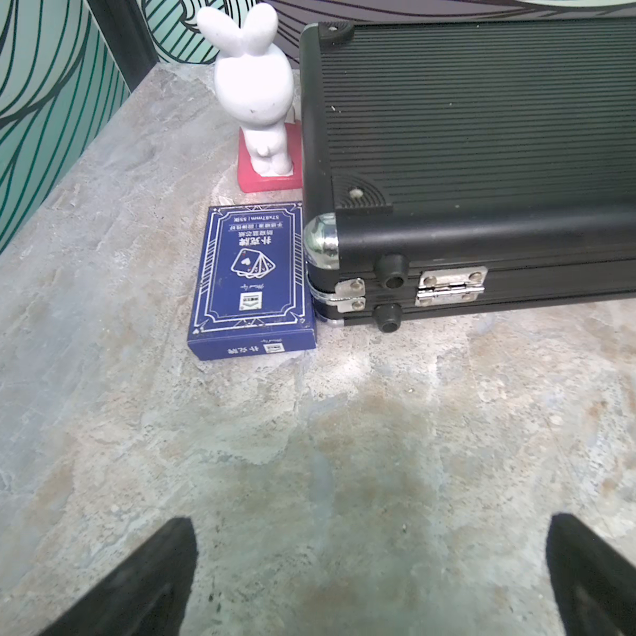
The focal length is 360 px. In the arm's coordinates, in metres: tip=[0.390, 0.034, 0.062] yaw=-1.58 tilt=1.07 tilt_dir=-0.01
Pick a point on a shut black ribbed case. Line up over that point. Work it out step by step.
Shut black ribbed case: at (582, 138)
Where the gripper would land: (369, 547)
Offset right in the image: about 0.108 m
Offset up in the image: about 0.164 m
Image right, in the arm's axes = (cos(yaw), sin(yaw)) = (cos(-1.58), sin(-1.58)) = (-0.009, -1.000)
Image up, in the arm's axes = (-sin(yaw), cos(yaw)) = (1.000, -0.009)
Move = offset right * image right + offset up * image up = 0.108 * (-0.009, -1.000) + 0.164 * (1.000, -0.009) = (0.163, -0.109) m
New position = tip + move = (0.390, 0.034) + (0.163, -0.109) = (0.553, -0.075) m
Distance to move = sqrt(0.163^2 + (-0.109)^2) = 0.196 m
Lined up to begin with (within 0.02 m)? 0.196 >= 0.02, so no
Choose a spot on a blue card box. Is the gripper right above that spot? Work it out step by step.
Blue card box: at (249, 280)
Where the gripper would land: (369, 547)
Offset right in the image: about -0.065 m
Offset up in the image: about 0.116 m
Image right, in the arm's axes = (cos(yaw), sin(yaw)) = (cos(-1.58), sin(-1.58)) = (-0.009, -1.000)
Image up, in the arm's axes = (-sin(yaw), cos(yaw)) = (1.000, -0.009)
Move = offset right * image right + offset up * image up = -0.065 * (-0.009, -1.000) + 0.116 * (1.000, -0.009) = (0.117, 0.064) m
New position = tip + move = (0.390, 0.034) + (0.117, 0.064) = (0.507, 0.098) m
Distance to move = sqrt(0.117^2 + 0.064^2) = 0.133 m
Lined up (within 0.02 m)? 0.133 >= 0.02, so no
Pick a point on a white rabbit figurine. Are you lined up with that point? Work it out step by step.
White rabbit figurine: at (256, 92)
Where the gripper would land: (369, 547)
Offset right in the image: about -0.062 m
Offset up in the image: about 0.196 m
Image right, in the arm's axes = (cos(yaw), sin(yaw)) = (cos(-1.58), sin(-1.58)) = (-0.009, -1.000)
Image up, in the arm's axes = (-sin(yaw), cos(yaw)) = (1.000, -0.009)
Move = offset right * image right + offset up * image up = -0.062 * (-0.009, -1.000) + 0.196 * (1.000, -0.009) = (0.197, 0.060) m
New position = tip + move = (0.390, 0.034) + (0.197, 0.060) = (0.587, 0.094) m
Distance to move = sqrt(0.197^2 + 0.060^2) = 0.206 m
Lined up (within 0.02 m)? 0.206 >= 0.02, so no
